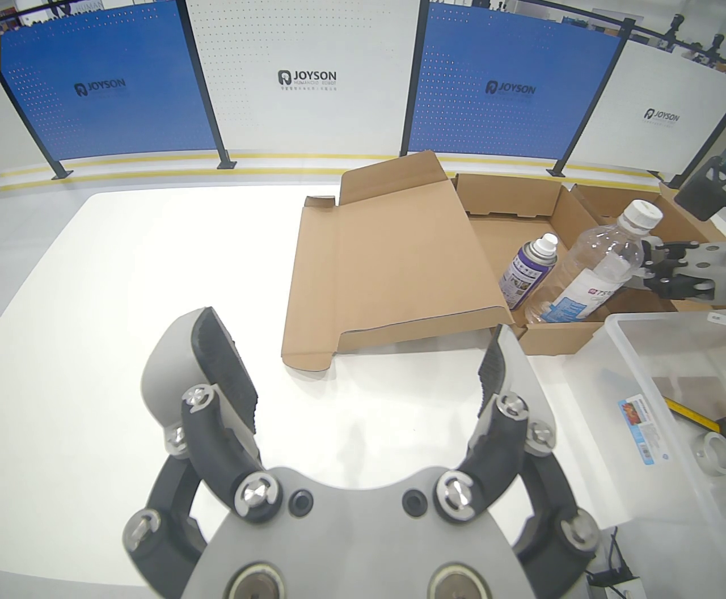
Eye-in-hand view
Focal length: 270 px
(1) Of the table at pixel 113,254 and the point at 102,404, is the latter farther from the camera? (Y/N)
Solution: N
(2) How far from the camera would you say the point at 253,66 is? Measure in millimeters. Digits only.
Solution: 1692
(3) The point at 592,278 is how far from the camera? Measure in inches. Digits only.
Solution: 11.3
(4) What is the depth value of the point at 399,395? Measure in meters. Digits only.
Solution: 0.308
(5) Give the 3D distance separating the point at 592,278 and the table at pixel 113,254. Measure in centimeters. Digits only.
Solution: 67.3
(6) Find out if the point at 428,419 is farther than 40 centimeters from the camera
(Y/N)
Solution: N
